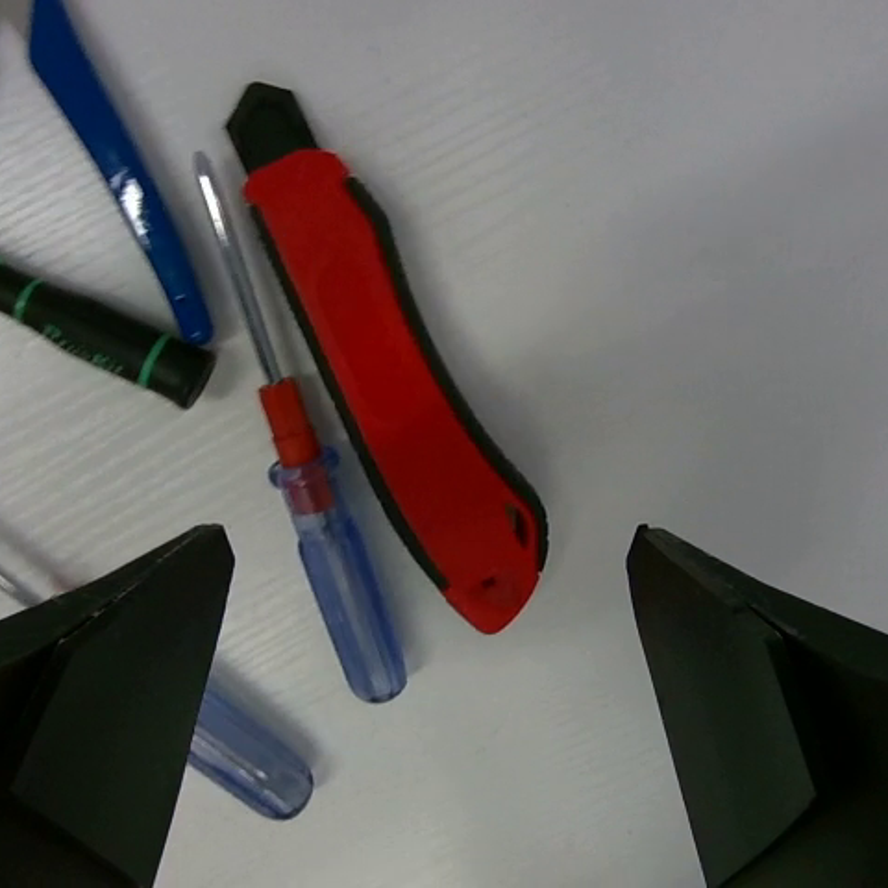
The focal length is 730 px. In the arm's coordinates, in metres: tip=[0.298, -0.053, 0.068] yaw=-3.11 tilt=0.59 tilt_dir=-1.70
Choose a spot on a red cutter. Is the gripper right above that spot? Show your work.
Red cutter: pixel (396, 369)
Going straight down, the gripper lands at: (409, 469)
Gap right in the image ≈ -0.003 m
Gap up in the image ≈ 0.027 m
Image right, in the arm's axes = (cos(yaw), sin(yaw)) = (cos(-3.11), sin(-3.11)) = (-1.000, -0.032)
Image up, in the arm's axes = (-sin(yaw), cos(yaw)) = (0.032, -1.000)
Move = gap right × image right + gap up × image up = -0.003 × (-1.000, -0.032) + 0.027 × (0.032, -1.000) = (0.004, -0.027) m
Target = tip + move = (0.298, -0.053) + (0.004, -0.027) = (0.302, -0.080) m
Distance to move = √(0.004² + (-0.027)²) = 0.027 m
Lined up (within 0.02 m)? 0.027 ≥ 0.02, so no
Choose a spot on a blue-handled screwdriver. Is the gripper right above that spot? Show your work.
Blue-handled screwdriver: pixel (330, 557)
Going straight down, the gripper lands at: (409, 469)
Gap right in the image ≈ -0.023 m
Gap up in the image ≈ -0.027 m
Image right, in the arm's axes = (cos(yaw), sin(yaw)) = (cos(-3.11), sin(-3.11)) = (-1.000, -0.032)
Image up, in the arm's axes = (-sin(yaw), cos(yaw)) = (0.032, -1.000)
Move = gap right × image right + gap up × image up = -0.023 × (-1.000, -0.032) + (-0.027) × (0.032, -1.000) = (0.022, 0.028) m
Target = tip + move = (0.298, -0.053) + (0.022, 0.028) = (0.320, -0.025) m
Distance to move = √(0.022² + 0.028²) = 0.036 m
Lined up (within 0.02 m)? 0.036 ≥ 0.02, so no
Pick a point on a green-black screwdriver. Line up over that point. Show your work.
Green-black screwdriver: pixel (43, 315)
Going straight down, the gripper lands at: (409, 469)
Gap right in the image ≈ -0.091 m
Gap up in the image ≈ 0.043 m
Image right, in the arm's axes = (cos(yaw), sin(yaw)) = (cos(-3.11), sin(-3.11)) = (-1.000, -0.032)
Image up, in the arm's axes = (-sin(yaw), cos(yaw)) = (0.032, -1.000)
Move = gap right × image right + gap up × image up = -0.091 × (-1.000, -0.032) + 0.043 × (0.032, -1.000) = (0.092, -0.040) m
Target = tip + move = (0.298, -0.053) + (0.092, -0.040) = (0.390, -0.093) m
Distance to move = √(0.092² + (-0.040)²) = 0.100 m
Lined up to begin with (within 0.02 m)? 0.100 ≥ 0.02, so no
